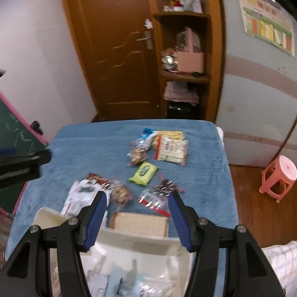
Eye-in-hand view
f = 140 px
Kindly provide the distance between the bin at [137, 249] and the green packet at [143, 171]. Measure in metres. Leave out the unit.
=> 0.187
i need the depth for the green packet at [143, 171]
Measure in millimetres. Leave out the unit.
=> 347
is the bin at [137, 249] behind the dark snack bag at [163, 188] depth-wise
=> no
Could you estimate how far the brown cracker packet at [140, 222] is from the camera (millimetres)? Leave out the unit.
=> 260
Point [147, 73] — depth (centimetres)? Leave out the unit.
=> 129.0
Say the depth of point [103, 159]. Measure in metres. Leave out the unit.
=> 0.408
